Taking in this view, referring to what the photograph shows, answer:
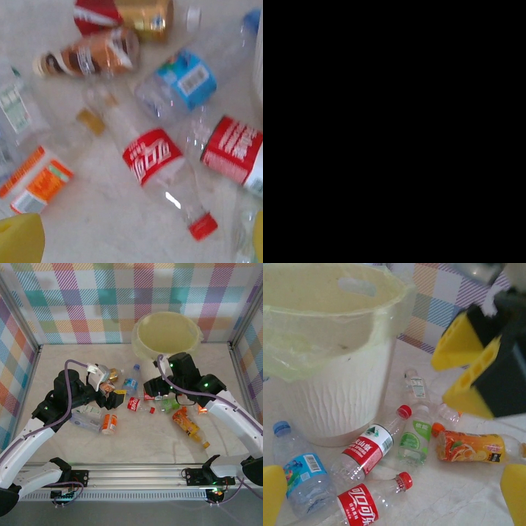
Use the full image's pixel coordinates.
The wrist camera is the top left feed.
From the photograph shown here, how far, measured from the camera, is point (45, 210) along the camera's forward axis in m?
0.40

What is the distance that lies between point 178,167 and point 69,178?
161mm

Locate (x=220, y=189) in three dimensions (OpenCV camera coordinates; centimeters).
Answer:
(10.9, 7.0, 35.0)

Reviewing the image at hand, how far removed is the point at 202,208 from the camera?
314 millimetres

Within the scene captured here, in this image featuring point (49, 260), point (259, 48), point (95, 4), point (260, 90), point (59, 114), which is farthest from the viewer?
point (59, 114)

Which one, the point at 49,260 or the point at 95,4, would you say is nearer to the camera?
the point at 49,260

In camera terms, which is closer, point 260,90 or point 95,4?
point 260,90

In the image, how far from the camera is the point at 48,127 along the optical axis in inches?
15.09

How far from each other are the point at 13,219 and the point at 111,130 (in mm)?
282

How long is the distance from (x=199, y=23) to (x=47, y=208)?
33.0 centimetres

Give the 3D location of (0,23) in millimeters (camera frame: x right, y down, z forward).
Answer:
(-240, -198, 529)

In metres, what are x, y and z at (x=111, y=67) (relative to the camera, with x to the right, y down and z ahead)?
(-0.027, -0.088, 0.391)

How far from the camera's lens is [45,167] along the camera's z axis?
35.2cm

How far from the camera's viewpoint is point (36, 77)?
18.47 inches

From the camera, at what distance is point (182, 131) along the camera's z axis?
13.51 inches

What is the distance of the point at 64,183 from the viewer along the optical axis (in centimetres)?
37.3

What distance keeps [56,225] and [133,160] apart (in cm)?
14.6

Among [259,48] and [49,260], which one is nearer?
[259,48]

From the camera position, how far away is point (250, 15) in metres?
0.37

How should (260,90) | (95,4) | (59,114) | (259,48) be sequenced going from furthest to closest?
(59,114), (95,4), (260,90), (259,48)

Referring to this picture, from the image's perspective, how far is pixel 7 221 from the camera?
0.282ft

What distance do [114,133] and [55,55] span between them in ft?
0.52

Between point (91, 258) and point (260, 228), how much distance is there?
0.31 metres
